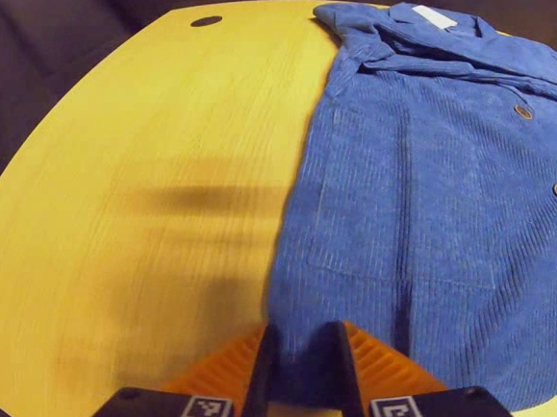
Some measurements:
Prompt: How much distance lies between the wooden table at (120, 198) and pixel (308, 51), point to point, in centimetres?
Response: 27.4 centimetres

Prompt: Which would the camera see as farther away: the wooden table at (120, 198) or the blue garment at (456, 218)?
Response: the wooden table

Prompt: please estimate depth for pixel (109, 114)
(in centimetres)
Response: 29.4 centimetres

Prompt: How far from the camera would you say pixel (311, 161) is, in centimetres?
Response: 21.5 centimetres

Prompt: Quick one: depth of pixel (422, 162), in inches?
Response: 8.2 inches

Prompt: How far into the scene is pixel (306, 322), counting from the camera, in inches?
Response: 5.9 inches

